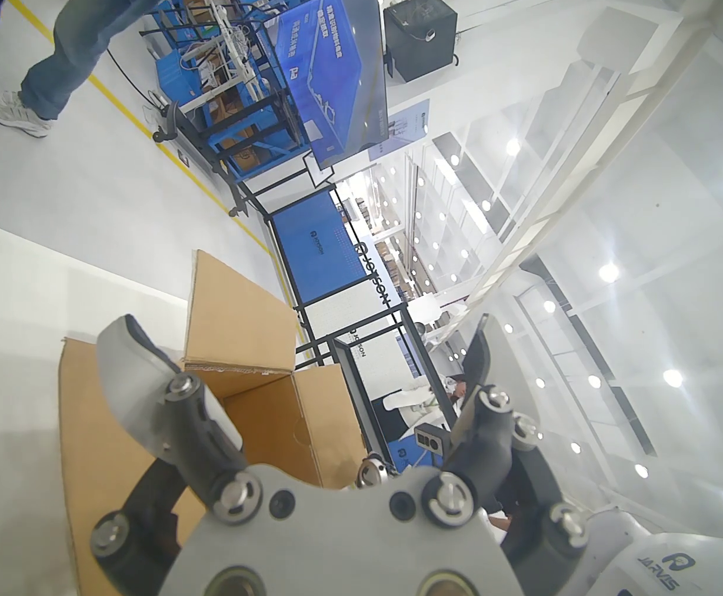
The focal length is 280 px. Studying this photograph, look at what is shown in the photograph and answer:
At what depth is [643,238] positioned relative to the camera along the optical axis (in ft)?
13.420

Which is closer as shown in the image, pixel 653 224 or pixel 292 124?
pixel 292 124

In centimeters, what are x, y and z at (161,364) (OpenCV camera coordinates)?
(-6.1, 2.0, 8.0)

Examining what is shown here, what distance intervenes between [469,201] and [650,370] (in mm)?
4110

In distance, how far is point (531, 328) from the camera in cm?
617.9

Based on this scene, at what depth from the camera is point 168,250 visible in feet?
4.997

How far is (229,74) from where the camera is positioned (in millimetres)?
2391

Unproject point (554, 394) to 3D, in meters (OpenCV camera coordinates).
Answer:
(3.886, 1.944, 5.686)

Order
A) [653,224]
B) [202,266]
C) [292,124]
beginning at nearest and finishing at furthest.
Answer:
[202,266] < [292,124] < [653,224]

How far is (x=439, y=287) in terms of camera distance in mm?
7034

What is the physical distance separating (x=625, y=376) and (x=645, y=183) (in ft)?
10.127

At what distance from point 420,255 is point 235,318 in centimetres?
697.1

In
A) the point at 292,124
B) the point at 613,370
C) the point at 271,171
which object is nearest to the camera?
the point at 292,124

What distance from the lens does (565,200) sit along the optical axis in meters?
4.681

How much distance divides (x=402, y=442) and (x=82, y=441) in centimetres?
304.3

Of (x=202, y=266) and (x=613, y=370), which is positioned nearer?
(x=202, y=266)

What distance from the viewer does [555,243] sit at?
542.3cm

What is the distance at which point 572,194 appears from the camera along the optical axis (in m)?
4.622

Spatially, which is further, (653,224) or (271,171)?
(653,224)

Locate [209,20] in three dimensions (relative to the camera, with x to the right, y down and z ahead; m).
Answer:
(-1.475, -2.730, 2.544)

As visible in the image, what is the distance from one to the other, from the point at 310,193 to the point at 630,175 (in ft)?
15.324

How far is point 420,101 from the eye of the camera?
10.715 ft

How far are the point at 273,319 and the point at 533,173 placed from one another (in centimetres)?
552.7
